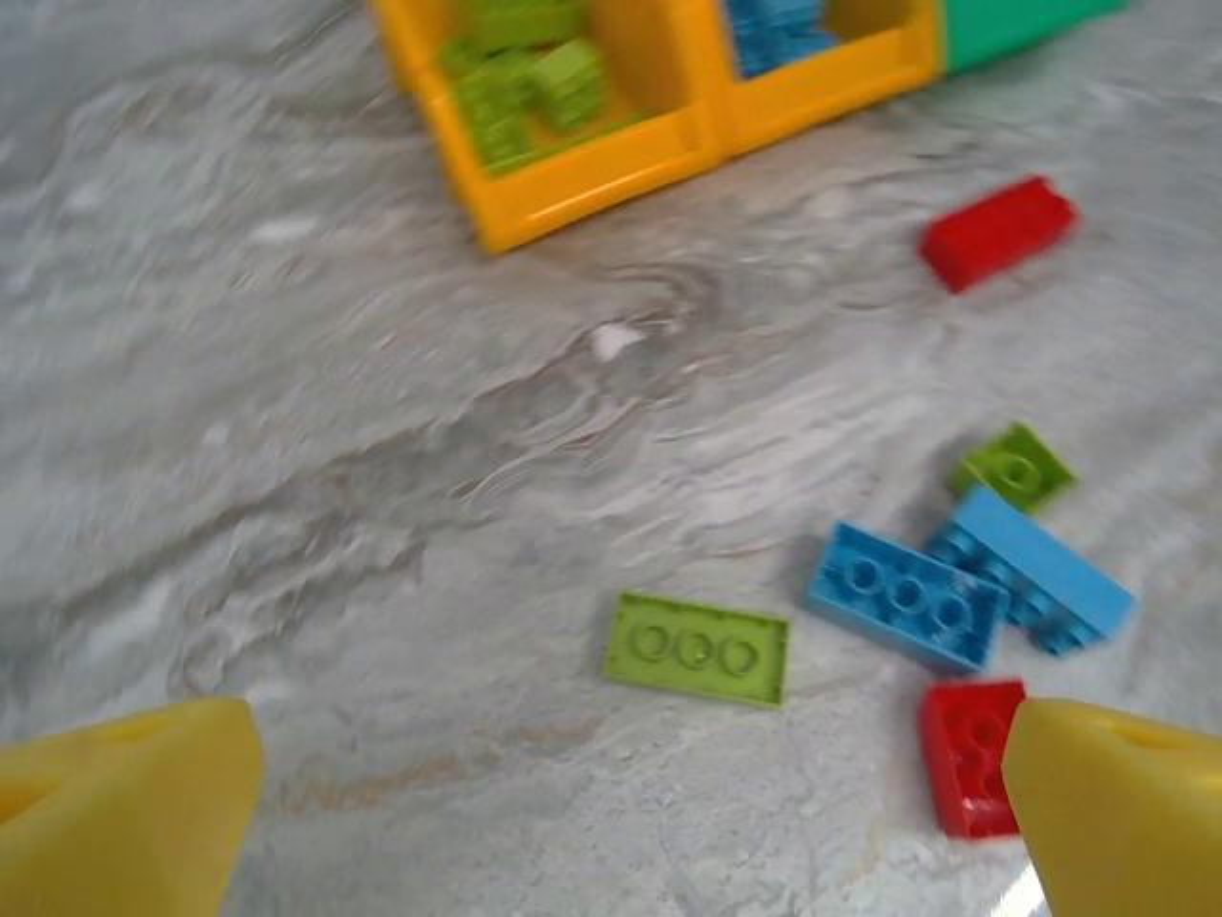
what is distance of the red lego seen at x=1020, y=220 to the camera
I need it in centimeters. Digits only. 33.7
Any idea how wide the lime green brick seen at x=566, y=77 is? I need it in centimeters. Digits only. 3.8
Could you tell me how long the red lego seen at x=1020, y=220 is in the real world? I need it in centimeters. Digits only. 6.9
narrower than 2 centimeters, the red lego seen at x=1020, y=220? No
